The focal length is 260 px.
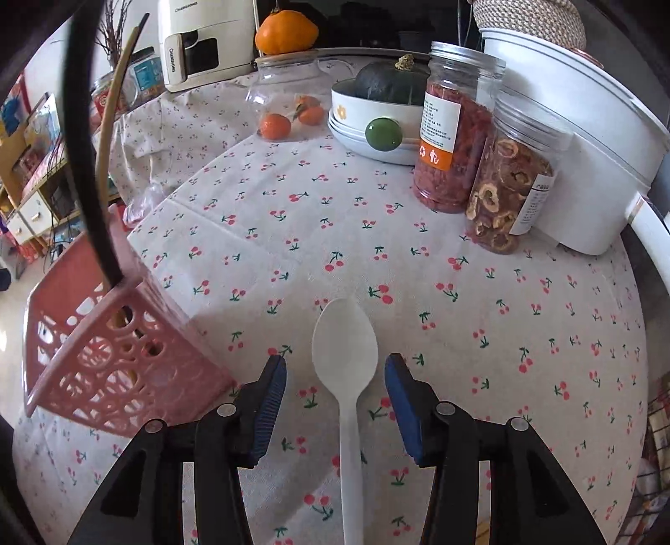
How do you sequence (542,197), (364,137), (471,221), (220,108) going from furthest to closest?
(220,108) → (364,137) → (471,221) → (542,197)

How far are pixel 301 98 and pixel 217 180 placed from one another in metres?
0.165

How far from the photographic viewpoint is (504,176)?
5.26 inches

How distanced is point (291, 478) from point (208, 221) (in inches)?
8.63

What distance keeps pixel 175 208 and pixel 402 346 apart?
26.5 cm

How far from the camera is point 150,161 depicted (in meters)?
0.439

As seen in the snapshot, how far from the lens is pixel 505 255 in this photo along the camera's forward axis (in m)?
0.181

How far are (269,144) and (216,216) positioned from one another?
5.88 inches

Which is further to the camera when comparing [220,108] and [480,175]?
[220,108]

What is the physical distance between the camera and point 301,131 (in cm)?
30.9

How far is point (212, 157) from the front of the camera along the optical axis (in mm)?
462

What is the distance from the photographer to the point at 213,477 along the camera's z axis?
4.8 cm

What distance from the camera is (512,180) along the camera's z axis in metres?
0.131

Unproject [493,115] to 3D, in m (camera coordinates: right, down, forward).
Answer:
(0.104, -0.119, 0.116)

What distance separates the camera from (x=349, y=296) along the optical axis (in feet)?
0.547

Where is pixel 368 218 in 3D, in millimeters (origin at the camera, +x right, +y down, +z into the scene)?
(26, -63, 205)

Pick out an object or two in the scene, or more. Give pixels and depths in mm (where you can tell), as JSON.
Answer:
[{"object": "white rice cooker", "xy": [586, 138]}, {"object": "white plastic spoon", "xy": [345, 369], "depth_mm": 136}]

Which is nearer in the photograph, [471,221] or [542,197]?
[542,197]
